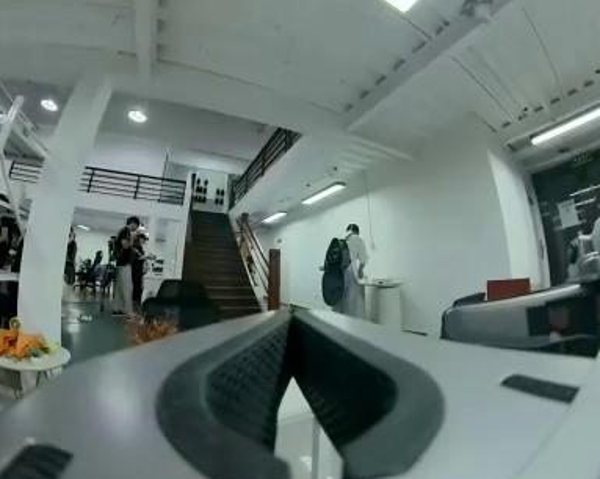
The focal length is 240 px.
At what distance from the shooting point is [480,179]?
2288mm

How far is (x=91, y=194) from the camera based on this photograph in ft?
16.384

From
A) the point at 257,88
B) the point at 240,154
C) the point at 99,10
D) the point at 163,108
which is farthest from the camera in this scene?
the point at 240,154

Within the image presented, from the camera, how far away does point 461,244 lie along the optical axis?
2513 mm

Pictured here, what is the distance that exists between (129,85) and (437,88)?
2.864 metres

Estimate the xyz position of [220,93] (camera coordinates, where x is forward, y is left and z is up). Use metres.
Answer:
(1.732, 0.693, 1.255)

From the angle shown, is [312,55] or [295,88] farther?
[295,88]

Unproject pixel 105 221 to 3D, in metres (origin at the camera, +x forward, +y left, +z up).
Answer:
(5.443, 5.391, 0.324)

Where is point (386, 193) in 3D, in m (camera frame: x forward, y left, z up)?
(3.506, -1.338, 0.689)

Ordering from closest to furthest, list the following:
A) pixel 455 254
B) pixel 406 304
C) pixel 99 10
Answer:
pixel 99 10 < pixel 455 254 < pixel 406 304

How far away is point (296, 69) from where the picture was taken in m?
1.705

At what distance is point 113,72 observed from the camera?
50.59 inches

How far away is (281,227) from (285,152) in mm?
3032

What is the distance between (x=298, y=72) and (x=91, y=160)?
669.4 cm

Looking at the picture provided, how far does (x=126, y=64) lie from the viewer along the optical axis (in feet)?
4.343

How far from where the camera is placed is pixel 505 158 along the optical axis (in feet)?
8.154

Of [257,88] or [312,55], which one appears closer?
[312,55]

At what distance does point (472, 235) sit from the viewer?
7.866 feet

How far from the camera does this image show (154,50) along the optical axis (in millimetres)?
1292

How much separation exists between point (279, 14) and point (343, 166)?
2.745 meters

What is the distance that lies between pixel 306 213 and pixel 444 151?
3.355 meters

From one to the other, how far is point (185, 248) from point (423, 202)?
3420mm

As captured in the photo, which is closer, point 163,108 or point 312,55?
point 312,55
